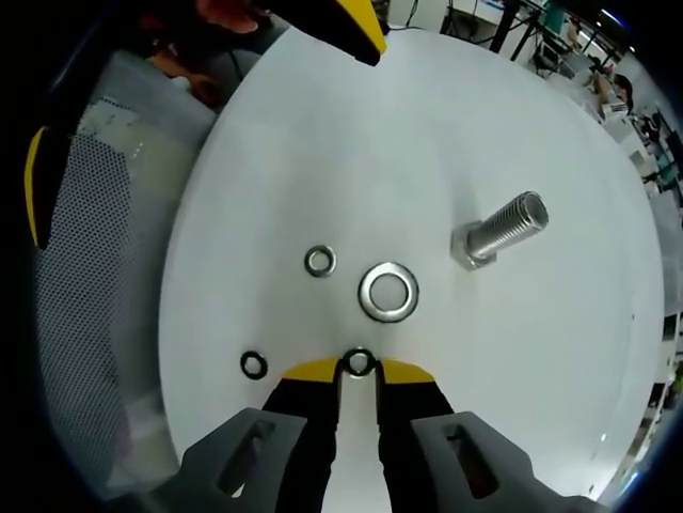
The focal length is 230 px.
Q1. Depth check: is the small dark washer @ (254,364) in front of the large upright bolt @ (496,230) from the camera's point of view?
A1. No.

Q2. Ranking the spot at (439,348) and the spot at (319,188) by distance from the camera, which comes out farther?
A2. The spot at (319,188).

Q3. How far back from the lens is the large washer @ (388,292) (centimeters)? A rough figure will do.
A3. 13 centimetres.

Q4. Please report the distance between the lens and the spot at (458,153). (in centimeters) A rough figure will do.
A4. 15 centimetres.

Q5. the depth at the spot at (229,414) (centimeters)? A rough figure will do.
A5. 11 centimetres.

